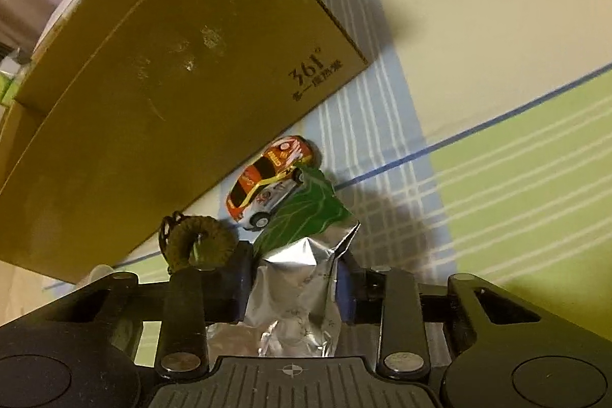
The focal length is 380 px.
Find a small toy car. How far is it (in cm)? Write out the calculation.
Position in the image: (271, 177)
Edges: (236, 221), (302, 138)
Apparent size = √((302 − 236)² + (221 − 138)²) = 106 px
True size ≈ 6.2 cm
Depth = focal length × true size / apparent size = 380 × 6.2 / 106 = 22.2 cm
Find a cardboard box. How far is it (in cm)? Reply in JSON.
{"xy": [197, 48], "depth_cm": 18.8}
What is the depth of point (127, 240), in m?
0.288
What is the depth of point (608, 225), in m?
0.116
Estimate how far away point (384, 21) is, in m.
0.243
